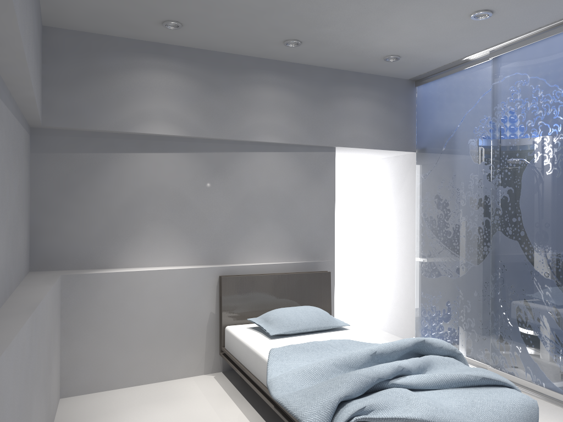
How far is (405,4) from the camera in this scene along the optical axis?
3227mm

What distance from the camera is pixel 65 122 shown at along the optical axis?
146 inches

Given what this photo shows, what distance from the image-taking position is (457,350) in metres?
3.00

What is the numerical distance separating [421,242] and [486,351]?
123 centimetres

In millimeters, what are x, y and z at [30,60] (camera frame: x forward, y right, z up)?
(2305, -1186, 711)

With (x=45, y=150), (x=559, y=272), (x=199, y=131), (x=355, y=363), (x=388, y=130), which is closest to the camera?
(x=355, y=363)

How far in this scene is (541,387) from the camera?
3.65 m

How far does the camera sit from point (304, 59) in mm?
4399

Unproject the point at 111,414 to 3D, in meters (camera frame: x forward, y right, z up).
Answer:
(3.28, -1.15, -1.37)

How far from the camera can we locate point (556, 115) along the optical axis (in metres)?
3.56

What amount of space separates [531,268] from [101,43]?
3763 millimetres

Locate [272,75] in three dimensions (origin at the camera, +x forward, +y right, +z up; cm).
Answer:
(442, -8, 123)

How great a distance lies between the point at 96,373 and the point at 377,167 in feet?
12.2

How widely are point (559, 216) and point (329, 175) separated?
198cm

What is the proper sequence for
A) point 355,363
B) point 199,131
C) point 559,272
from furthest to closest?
point 199,131
point 559,272
point 355,363

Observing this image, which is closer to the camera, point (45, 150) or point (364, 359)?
point (364, 359)

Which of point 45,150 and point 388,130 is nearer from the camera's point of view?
point 45,150

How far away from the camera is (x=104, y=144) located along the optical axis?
3918 mm

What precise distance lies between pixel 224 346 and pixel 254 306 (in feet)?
1.35

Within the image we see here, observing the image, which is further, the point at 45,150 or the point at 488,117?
the point at 488,117

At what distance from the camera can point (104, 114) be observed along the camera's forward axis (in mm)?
3824

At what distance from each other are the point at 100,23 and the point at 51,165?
1136 millimetres

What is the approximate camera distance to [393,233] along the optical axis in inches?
215
